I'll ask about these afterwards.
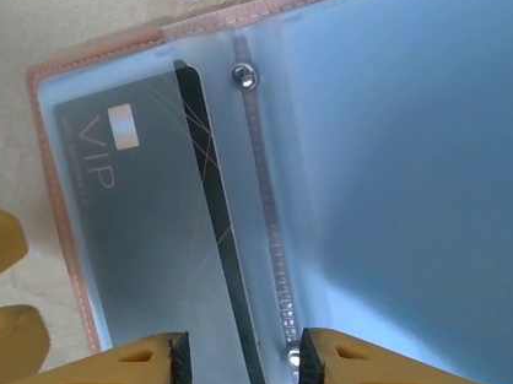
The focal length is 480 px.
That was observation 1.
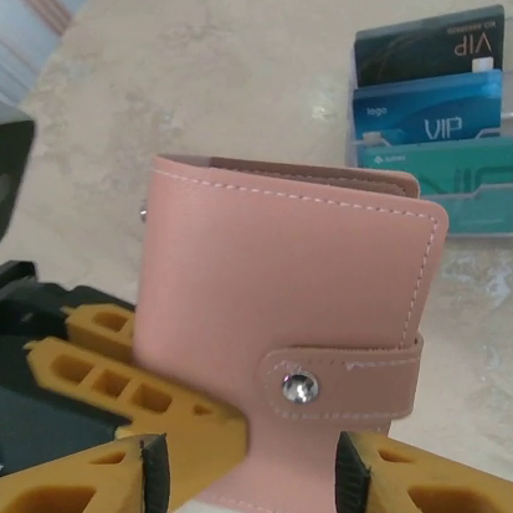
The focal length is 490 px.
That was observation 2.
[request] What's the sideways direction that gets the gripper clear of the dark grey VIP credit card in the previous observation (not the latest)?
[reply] right
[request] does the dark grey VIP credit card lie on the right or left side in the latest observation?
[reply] right
